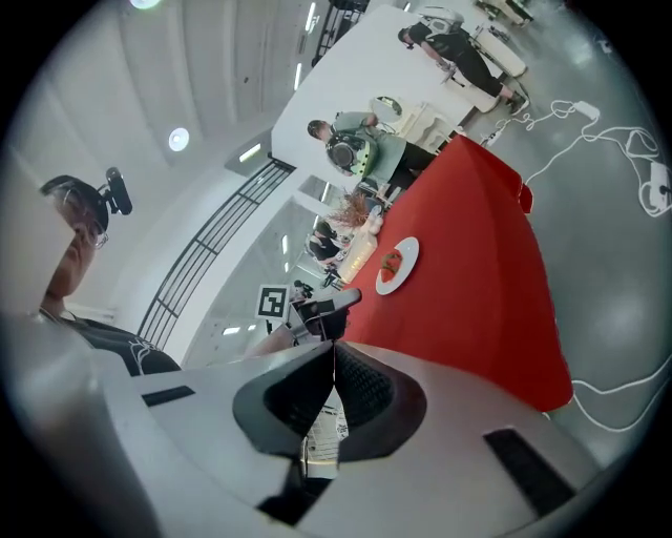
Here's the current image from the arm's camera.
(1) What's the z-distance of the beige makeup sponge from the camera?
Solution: Not in frame.
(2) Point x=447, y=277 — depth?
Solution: 0.19 meters.
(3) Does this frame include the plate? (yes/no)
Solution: Yes.
